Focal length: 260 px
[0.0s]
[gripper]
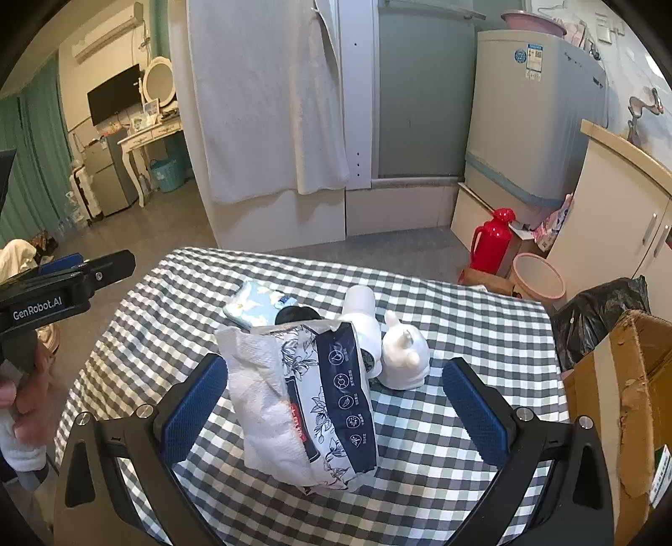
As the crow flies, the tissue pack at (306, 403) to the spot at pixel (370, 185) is 110.7 cm.
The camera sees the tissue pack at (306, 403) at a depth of 14.4 cm.
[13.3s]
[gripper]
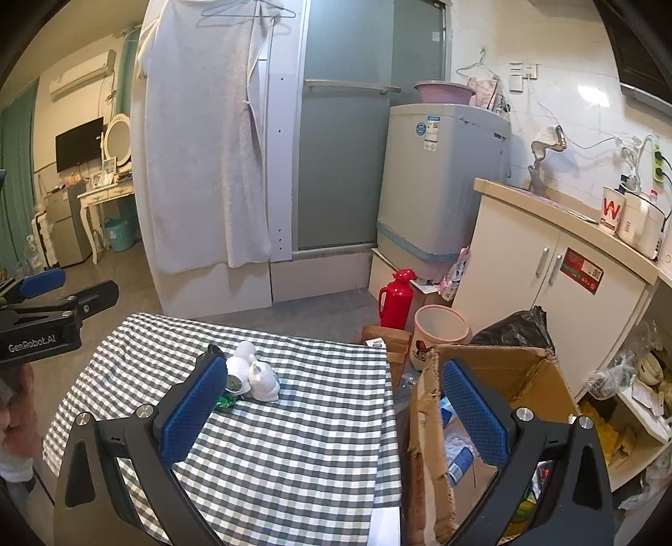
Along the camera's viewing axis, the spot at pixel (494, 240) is 80.9 cm out.
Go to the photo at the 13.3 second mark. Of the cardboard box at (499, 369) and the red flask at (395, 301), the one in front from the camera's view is the cardboard box.
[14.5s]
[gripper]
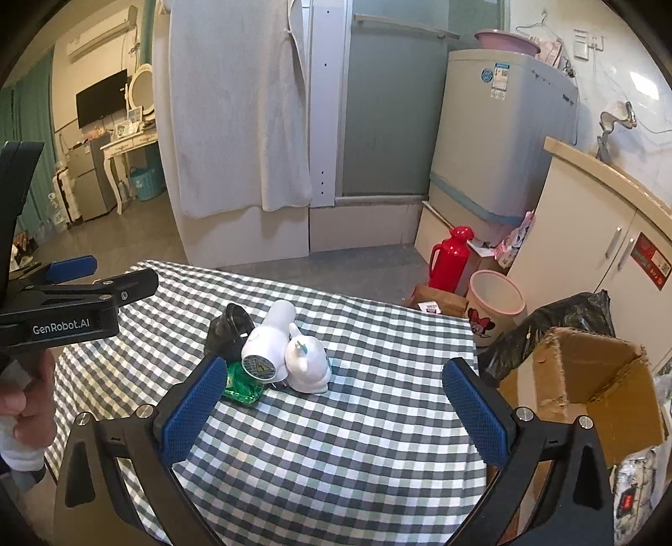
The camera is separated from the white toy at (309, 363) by 21.9 cm.
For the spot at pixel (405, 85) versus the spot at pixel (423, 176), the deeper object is the spot at pixel (423, 176).
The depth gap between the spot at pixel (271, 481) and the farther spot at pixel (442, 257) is 73.9 cm.
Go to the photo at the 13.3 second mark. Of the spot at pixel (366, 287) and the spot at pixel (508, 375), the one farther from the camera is the spot at pixel (366, 287).
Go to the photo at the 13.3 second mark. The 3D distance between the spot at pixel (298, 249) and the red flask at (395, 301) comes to 58.4 cm.
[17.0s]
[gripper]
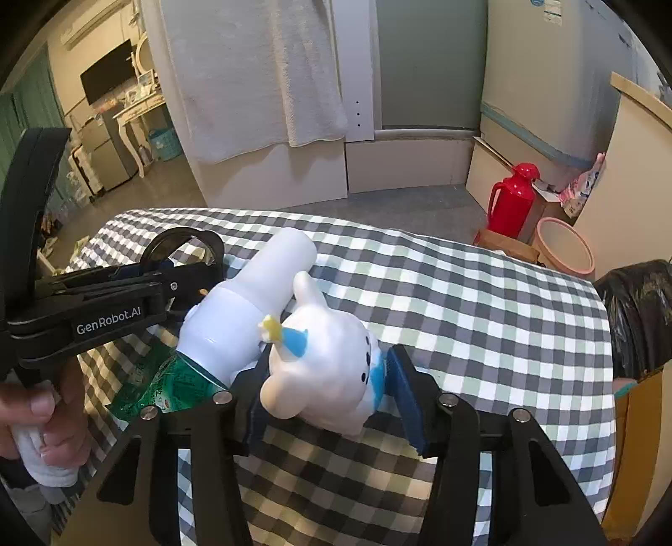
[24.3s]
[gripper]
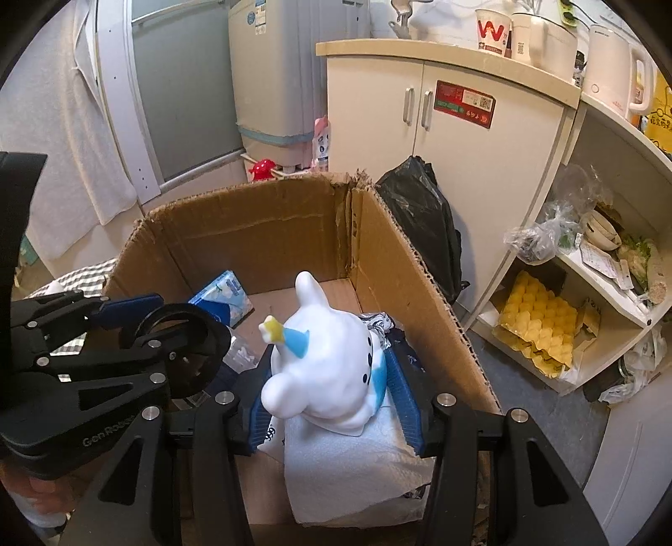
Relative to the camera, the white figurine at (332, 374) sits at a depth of 7.9 cm.
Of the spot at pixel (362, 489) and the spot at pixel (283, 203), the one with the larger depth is the spot at pixel (283, 203).
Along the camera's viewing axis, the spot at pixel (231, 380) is 19.7 cm out.
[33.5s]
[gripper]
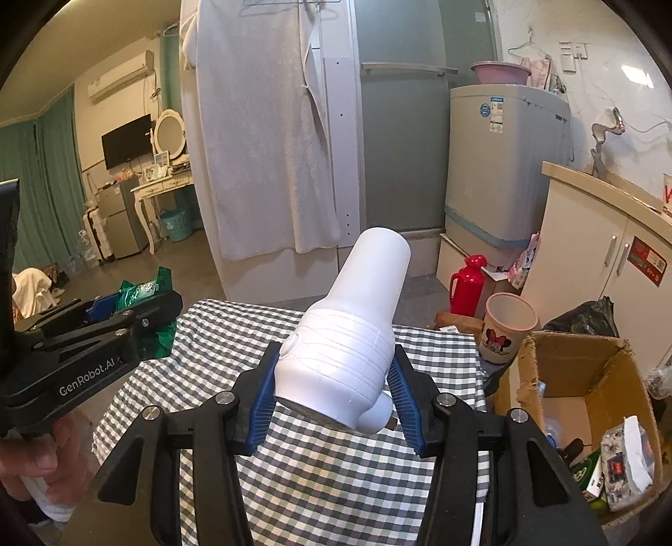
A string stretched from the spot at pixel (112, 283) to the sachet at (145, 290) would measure 257.2 cm.
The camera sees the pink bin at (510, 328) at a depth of 77.8 cm.
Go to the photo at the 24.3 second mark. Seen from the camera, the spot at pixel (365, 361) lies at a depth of 9.0 cm.
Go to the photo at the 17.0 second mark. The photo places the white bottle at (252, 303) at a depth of 11.5 cm.
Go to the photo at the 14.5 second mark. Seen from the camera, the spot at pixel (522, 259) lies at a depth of 78.7 cm.
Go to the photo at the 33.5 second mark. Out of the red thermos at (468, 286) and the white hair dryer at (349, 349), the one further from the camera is the red thermos.
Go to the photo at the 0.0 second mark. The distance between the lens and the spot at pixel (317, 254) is 119.3 cm.
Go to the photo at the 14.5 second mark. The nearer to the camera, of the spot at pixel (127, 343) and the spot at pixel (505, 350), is the spot at pixel (127, 343).
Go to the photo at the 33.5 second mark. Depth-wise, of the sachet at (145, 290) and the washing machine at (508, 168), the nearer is the sachet.
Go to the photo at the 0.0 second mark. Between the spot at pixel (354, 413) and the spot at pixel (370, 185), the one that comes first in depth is the spot at pixel (354, 413).
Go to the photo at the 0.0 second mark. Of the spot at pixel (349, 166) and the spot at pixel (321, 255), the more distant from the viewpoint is the spot at pixel (321, 255).
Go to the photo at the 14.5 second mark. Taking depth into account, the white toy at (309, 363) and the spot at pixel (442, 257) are 82.9 cm apart.
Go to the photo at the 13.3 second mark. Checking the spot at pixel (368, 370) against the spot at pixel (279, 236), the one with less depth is the spot at pixel (368, 370).
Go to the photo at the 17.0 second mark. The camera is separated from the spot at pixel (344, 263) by 17.0 cm.
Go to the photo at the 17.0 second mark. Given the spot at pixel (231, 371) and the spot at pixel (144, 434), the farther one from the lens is the spot at pixel (231, 371).
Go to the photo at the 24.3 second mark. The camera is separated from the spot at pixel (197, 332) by 13.8 cm.
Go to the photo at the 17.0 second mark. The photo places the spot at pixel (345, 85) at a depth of 72.8 cm.
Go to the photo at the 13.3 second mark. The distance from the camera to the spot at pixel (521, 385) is 34.4 cm.
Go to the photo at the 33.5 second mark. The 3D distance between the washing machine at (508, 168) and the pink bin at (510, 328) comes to 58.5 cm.
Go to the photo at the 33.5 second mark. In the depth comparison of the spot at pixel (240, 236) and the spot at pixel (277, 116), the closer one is the spot at pixel (277, 116).
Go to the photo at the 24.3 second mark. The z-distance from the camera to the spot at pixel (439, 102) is 46.2 cm.
